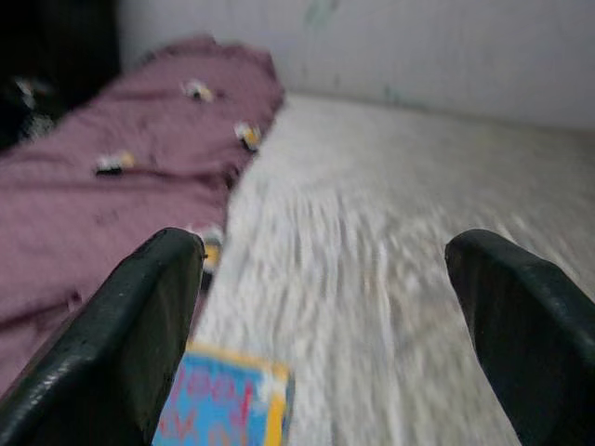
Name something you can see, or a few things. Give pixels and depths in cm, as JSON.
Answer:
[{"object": "book", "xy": [228, 408], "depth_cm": 38.4}]

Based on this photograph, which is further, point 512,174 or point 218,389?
point 512,174

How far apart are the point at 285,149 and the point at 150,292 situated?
906 mm

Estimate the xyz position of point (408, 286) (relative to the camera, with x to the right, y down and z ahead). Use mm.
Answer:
(169, 102, 575)

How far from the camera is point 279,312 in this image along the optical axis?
0.505 m

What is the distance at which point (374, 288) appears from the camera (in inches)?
22.16

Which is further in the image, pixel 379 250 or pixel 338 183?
pixel 338 183

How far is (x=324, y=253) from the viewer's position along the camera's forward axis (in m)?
0.621

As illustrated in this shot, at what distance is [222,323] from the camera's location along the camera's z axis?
1.579 feet

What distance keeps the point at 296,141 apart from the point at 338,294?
556 mm

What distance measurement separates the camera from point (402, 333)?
1.629 ft

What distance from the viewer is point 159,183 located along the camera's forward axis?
0.680 m

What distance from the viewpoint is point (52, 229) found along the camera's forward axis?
55.6 cm

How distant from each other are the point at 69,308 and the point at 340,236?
16.62 inches

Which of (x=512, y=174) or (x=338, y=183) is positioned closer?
(x=338, y=183)

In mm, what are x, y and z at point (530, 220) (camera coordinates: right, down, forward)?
(485, 3, 786)

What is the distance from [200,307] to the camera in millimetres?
492

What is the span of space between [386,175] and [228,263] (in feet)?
1.567
